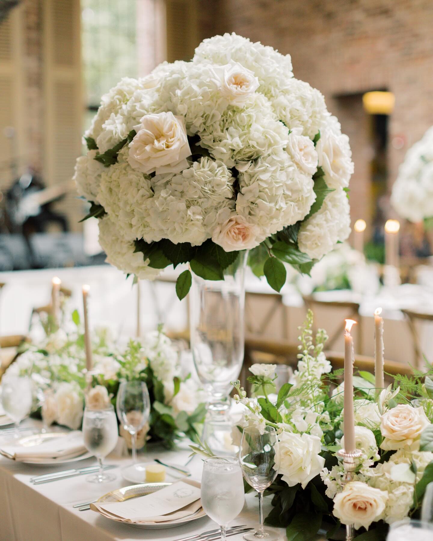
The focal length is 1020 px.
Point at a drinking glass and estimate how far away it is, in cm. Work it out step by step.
Position in the image: (259, 468)
Opposite edges: (256, 428), (261, 538)
Apparent span = √((261 − 256)² + (538 − 428)²) = 110 px
Real span ≈ 22.3 cm
Distance from the camera = focal length × real span ÷ apparent span = 1020 × 22.3 ÷ 110 = 206.8 cm
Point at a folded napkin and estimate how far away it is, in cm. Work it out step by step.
Position in the image: (156, 505)
Opposite edges: (92, 509), (200, 499)
Apparent span = √((200 − 92)² + (509 − 499)²) = 108 px
Real span ≈ 23.7 cm
Distance from the camera = focal length × real span ÷ apparent span = 1020 × 23.7 ÷ 108 = 223.8 cm
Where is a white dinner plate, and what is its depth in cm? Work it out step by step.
Position in the image: (144, 492)
Opposite edges: (102, 496), (205, 515)
Apparent span = √((205 − 102)² + (515 − 496)²) = 105 px
Real span ≈ 24.1 cm
Distance from the camera = focal length × real span ÷ apparent span = 1020 × 24.1 ÷ 105 = 234.1 cm
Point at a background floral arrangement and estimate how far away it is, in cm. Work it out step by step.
Position in the image: (217, 167)
Opposite edges: (77, 172), (351, 163)
Apparent span = √((351 − 77)² + (172 − 163)²) = 274 px
Real span ≈ 64.0 cm
Distance from the camera = focal length × real span ÷ apparent span = 1020 × 64.0 ÷ 274 = 238.2 cm
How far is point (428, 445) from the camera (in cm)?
201.2
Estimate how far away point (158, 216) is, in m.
2.340
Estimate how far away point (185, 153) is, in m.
2.327
